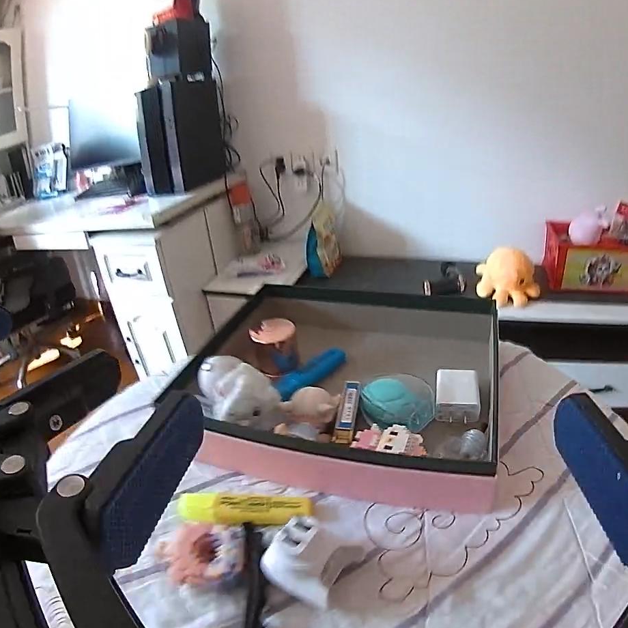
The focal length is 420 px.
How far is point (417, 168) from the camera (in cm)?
140.2
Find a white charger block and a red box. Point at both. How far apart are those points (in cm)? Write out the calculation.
White charger block: at (457, 387), depth ≈ 37.3 cm
Red box: at (605, 267), depth ≈ 118.5 cm
Gap across the image ≈ 66.1 cm
Depth gap = 118.5 - 37.3 = 81.2 cm
Distance = √(gap across the image² + depth gap²) = √(66.1² + 81.2²) = 104.7 cm
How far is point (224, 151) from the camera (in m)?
1.429
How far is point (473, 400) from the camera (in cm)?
35.5
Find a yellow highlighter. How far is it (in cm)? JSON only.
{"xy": [196, 507], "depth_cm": 26.5}
